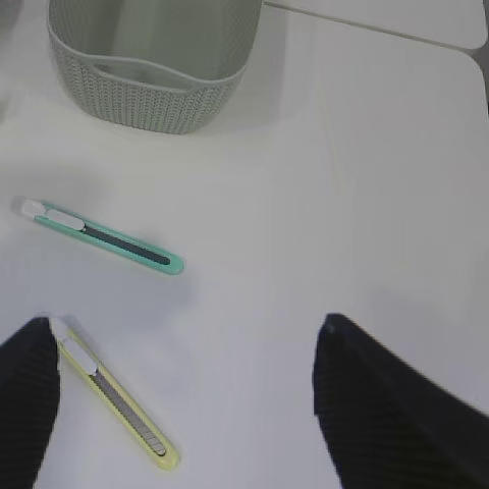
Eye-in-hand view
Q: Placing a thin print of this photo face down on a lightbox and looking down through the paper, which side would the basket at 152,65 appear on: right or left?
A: right
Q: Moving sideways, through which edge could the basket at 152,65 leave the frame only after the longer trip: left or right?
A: right
